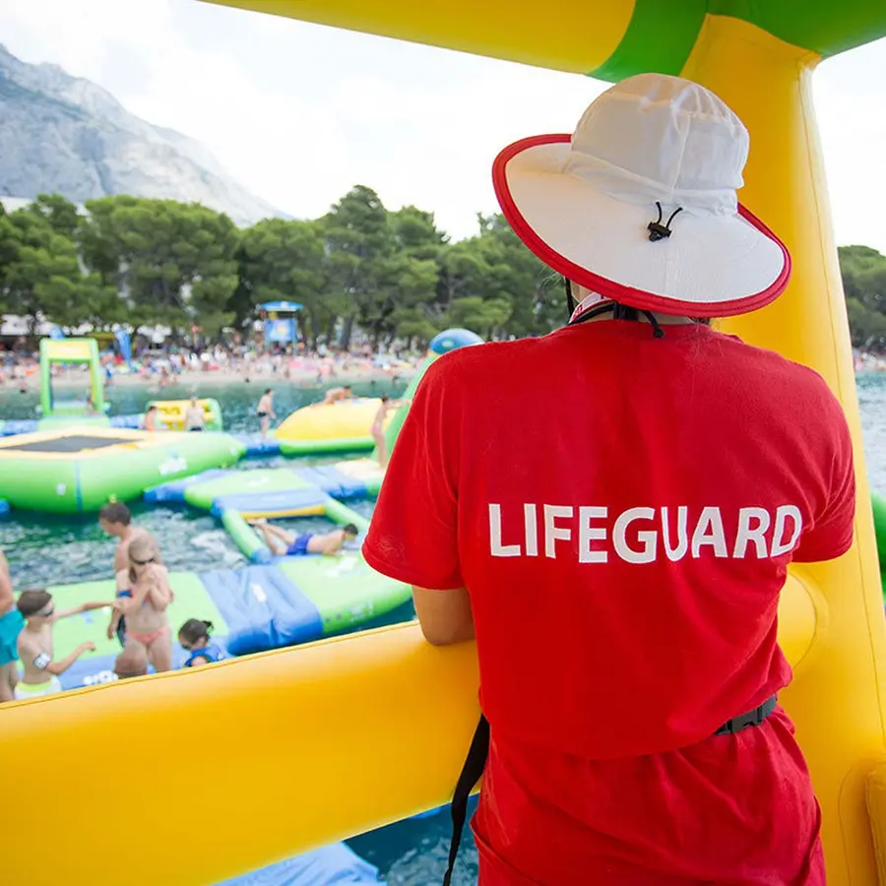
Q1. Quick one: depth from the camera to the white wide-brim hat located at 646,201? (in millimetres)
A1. Approximately 1308 millimetres

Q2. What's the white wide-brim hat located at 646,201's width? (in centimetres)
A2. Approximately 34.4 centimetres

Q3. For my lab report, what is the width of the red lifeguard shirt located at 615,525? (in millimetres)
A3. Approximately 554 millimetres

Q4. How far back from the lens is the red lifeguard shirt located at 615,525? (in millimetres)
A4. Approximately 1292 millimetres

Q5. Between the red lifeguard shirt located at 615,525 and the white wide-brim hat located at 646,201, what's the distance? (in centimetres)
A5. Approximately 37.1 centimetres

